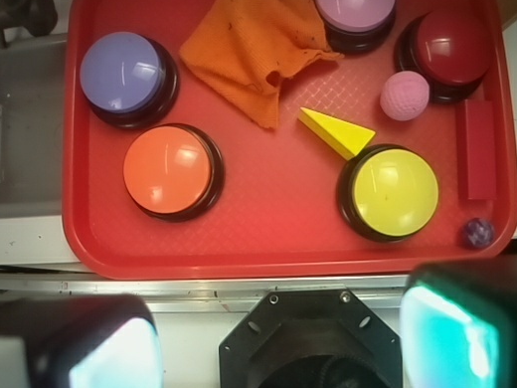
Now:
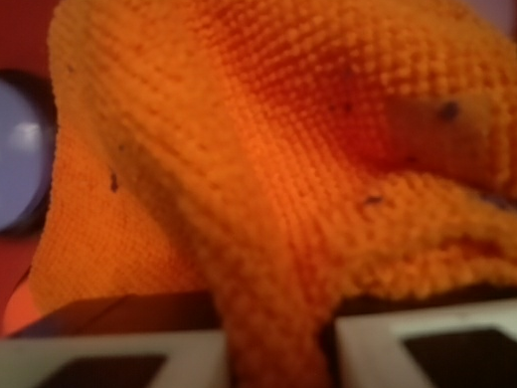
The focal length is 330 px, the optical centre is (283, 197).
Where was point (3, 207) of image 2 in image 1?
[136, 102]
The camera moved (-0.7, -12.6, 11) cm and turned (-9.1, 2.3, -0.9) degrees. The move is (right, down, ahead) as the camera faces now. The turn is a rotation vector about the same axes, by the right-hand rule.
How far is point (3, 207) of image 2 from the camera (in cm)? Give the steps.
Match in image 1: (136, 102)
Lens distortion: too large to triangulate
Estimated depth ≈ 13.5 cm
